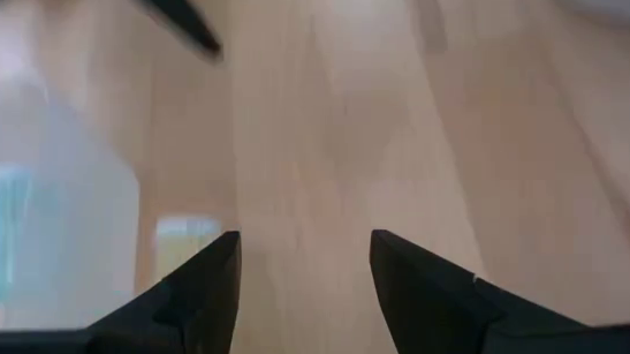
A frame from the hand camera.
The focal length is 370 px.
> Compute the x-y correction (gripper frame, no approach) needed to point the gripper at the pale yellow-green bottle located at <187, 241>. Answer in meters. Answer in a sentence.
Go 0.053m left and 0.028m down.
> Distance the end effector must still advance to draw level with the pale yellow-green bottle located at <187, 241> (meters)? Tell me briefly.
Still 0.054m.
